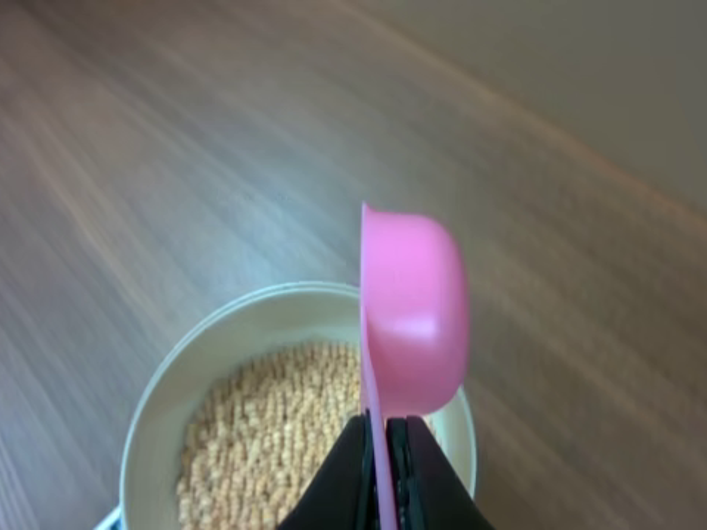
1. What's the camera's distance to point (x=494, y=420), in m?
Roughly 0.316 m.
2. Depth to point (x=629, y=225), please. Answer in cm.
Depth: 37.1 cm.
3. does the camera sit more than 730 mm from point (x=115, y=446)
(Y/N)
N
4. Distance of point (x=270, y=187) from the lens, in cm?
43.6 cm.
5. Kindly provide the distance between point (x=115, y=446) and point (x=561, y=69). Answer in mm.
Looks like 459 mm.
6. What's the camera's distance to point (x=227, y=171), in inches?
I'd estimate 17.8 in.
